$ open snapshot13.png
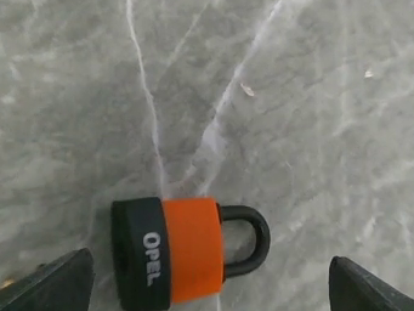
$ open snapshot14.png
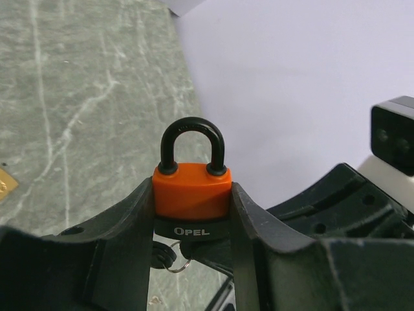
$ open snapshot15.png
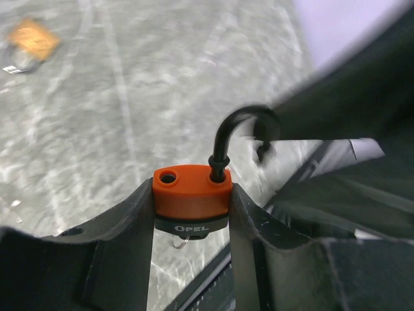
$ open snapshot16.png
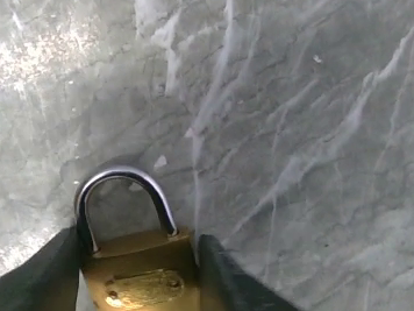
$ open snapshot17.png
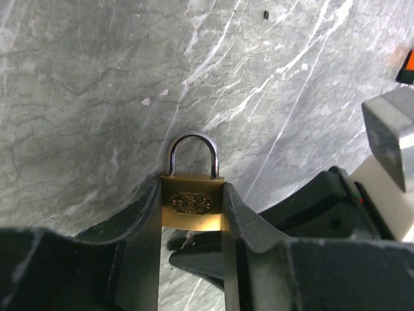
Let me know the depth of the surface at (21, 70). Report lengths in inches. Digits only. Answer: 3.6
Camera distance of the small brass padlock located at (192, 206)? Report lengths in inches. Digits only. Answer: 4.0
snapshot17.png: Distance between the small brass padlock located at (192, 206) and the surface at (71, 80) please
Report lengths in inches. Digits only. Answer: 2.8
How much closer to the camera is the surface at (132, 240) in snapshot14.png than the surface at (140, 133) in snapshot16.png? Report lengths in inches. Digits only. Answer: 1.9
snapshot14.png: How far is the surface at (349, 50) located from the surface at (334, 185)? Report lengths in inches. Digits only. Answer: 18.5
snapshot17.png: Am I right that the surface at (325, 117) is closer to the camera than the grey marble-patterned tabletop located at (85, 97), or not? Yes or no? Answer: No
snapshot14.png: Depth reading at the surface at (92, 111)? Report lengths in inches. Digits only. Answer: 16.6
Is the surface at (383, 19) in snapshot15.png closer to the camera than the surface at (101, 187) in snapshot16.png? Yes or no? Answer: No
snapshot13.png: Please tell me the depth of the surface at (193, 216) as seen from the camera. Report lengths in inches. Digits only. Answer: 7.6
